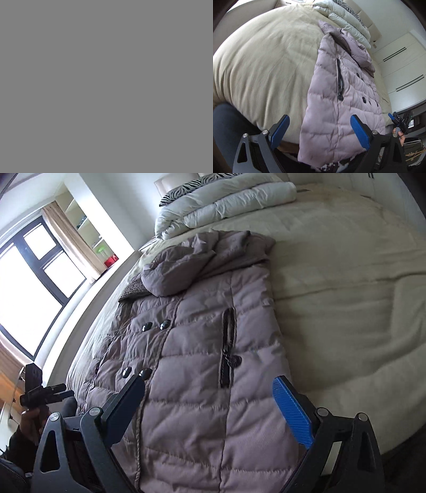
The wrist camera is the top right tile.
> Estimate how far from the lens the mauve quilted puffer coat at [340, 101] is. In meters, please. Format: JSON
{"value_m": 0.196}
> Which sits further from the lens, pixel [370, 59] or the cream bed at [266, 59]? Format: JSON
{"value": "pixel [370, 59]"}
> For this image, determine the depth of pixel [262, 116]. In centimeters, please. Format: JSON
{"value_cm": 11.1}
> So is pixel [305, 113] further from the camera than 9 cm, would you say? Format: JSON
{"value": true}
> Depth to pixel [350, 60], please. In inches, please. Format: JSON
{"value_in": 13.5}
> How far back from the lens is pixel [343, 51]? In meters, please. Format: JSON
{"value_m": 0.334}
